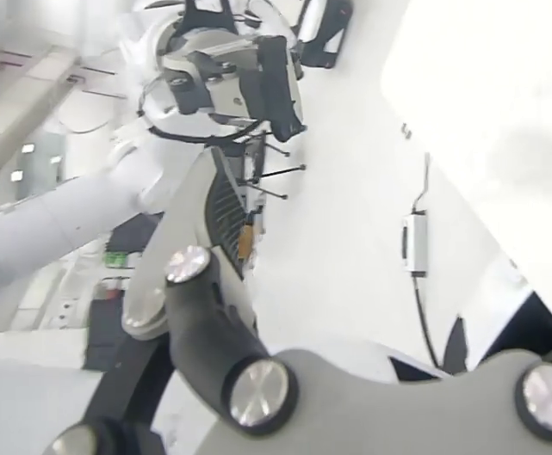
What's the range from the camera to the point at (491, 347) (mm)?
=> 797
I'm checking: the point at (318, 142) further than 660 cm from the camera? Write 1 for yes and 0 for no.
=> 0
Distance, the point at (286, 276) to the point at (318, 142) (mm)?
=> 1250
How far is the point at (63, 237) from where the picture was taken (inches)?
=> 25.1
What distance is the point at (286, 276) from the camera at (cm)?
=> 382.4
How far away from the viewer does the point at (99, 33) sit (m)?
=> 7.342
